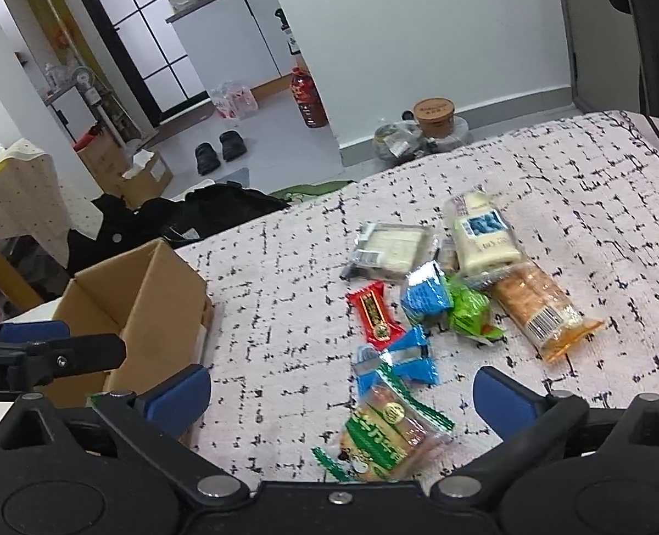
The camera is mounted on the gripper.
distance camera to the green-trimmed packet @ (385, 435)	227 millimetres
depth of the snacks @ (440, 304)	285 millimetres
distance from camera to the surface at (347, 442)	248 millimetres
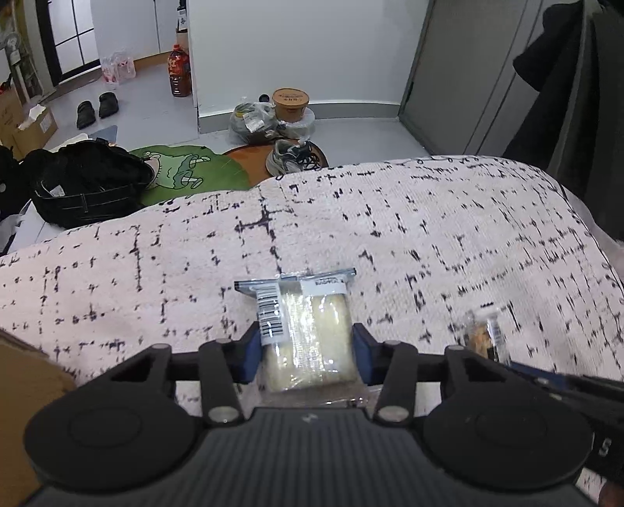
distance camera to the brown tub @ (291, 102)	927 millimetres
depth of the green mat @ (191, 172)	906 millimetres
distance from camera to the tied plastic bag @ (250, 121)	909 millimetres
